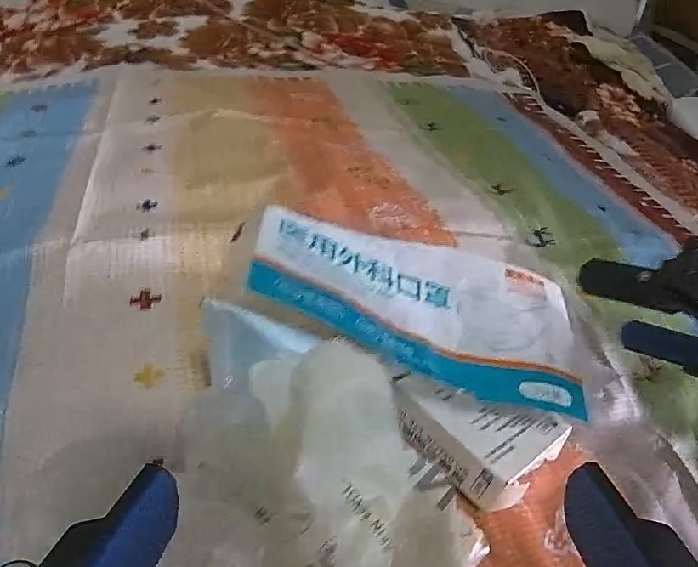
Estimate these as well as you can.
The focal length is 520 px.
The surface at x=388, y=211 is at a depth of 16.4 inches.
The range offset of the surface at x=485, y=141 beyond the surface at x=643, y=439 is 13.2 inches.
The distance separating the surface at x=152, y=42 and the surface at x=388, y=211 is roughly 23.2 inches.
The surface at x=152, y=42 has a depth from the camera of 29.4 inches.
Compared with the surface at x=133, y=501, the surface at x=338, y=155 is farther from the lens by 15.8 inches.
In this image, the depth of the surface at x=292, y=439 is roughly 5.4 inches.
